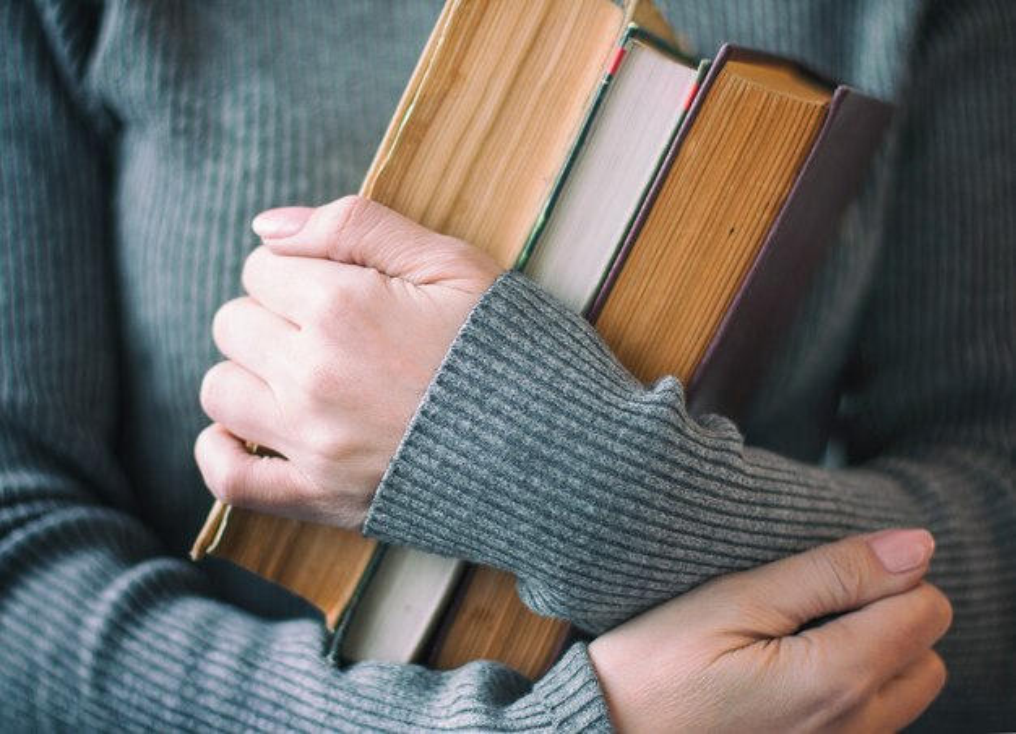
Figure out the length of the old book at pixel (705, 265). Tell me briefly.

The longest side of the old book at pixel (705, 265) is approximately 20.5 centimeters.

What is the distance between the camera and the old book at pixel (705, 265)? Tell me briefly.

The distance between the lens and the old book at pixel (705, 265) is 40.5 centimeters.

